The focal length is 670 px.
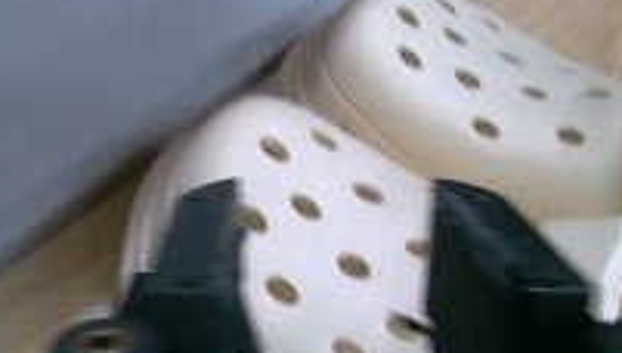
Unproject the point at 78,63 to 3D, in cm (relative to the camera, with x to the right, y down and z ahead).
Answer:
(-9.1, -4.4, 26.1)

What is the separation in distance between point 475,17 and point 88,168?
0.16 meters

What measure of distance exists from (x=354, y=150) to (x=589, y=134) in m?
0.08

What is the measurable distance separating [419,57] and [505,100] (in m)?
0.03

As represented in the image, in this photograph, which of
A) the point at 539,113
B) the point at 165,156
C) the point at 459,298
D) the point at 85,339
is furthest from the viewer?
the point at 539,113

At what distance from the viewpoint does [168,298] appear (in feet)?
0.25

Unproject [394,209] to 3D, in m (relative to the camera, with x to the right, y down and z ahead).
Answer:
(0.025, 0.010, 0.205)

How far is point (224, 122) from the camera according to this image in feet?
0.66

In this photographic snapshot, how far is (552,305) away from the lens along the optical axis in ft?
0.25

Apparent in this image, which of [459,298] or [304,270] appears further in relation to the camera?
[304,270]

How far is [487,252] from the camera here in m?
0.09

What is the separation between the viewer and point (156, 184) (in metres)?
0.21

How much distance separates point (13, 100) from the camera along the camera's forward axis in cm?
24.3

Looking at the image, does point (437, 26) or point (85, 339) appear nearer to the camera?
point (85, 339)

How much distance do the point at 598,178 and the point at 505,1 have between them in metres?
0.20

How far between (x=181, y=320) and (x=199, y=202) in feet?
0.10

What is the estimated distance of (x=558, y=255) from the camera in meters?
0.09

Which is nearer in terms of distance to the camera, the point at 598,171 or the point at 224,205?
the point at 224,205

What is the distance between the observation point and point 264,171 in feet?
0.64

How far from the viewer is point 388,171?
218 millimetres

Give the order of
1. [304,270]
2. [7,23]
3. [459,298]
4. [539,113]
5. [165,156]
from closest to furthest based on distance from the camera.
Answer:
1. [459,298]
2. [304,270]
3. [165,156]
4. [539,113]
5. [7,23]

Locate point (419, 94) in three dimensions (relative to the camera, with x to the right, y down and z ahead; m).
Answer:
(0.037, -0.028, 0.236)

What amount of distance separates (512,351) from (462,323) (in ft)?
0.05
